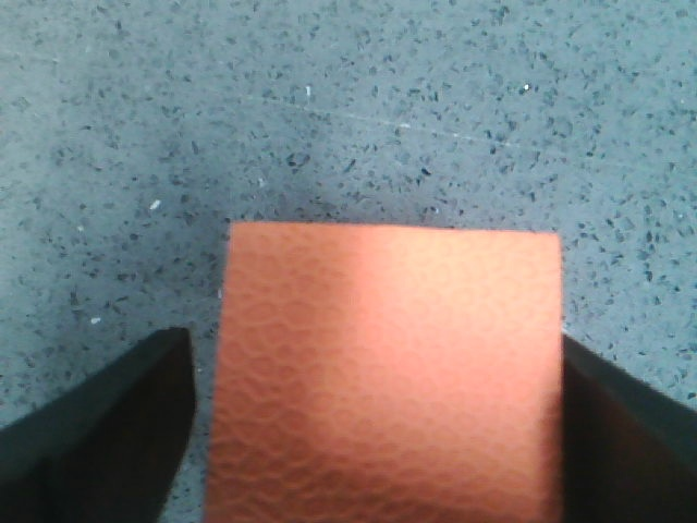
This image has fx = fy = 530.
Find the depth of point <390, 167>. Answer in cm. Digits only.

16

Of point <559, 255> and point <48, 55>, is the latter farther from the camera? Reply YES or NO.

YES

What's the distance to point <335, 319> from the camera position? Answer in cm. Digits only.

9

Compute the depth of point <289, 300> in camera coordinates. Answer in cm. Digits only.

9

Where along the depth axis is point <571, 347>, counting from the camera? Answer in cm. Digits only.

9

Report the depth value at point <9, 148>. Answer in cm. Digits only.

17

